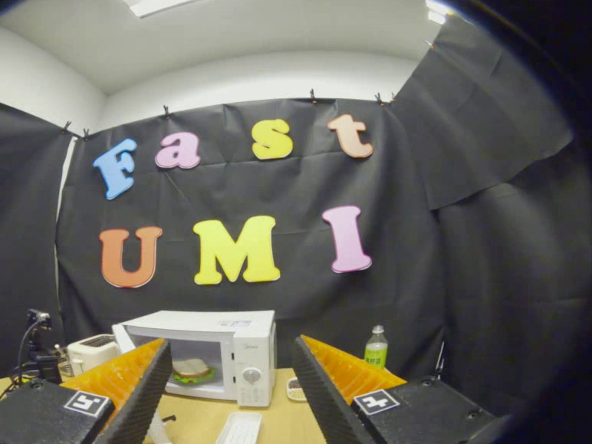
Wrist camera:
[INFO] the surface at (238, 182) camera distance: 110 cm
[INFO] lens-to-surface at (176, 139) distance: 111 cm
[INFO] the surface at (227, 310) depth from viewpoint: 91 cm
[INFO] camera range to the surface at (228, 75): 173 cm
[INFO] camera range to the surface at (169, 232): 98 cm
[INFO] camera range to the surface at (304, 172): 112 cm
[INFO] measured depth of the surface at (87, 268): 79 cm
